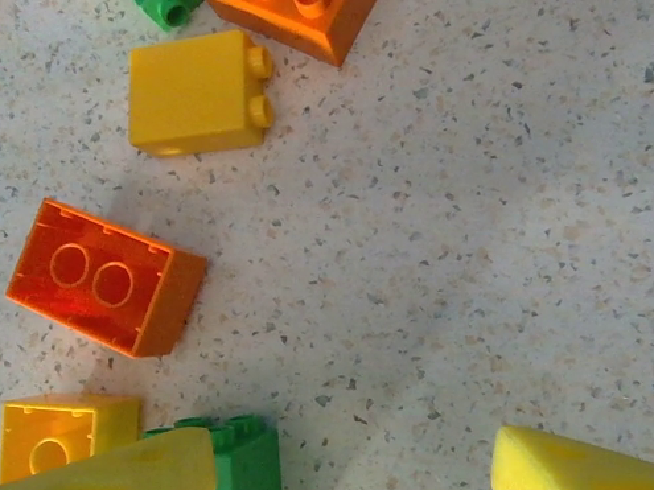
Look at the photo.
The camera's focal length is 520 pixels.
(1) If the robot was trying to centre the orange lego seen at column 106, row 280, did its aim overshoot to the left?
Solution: no
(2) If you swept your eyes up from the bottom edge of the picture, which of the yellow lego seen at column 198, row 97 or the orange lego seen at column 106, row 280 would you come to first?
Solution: the orange lego
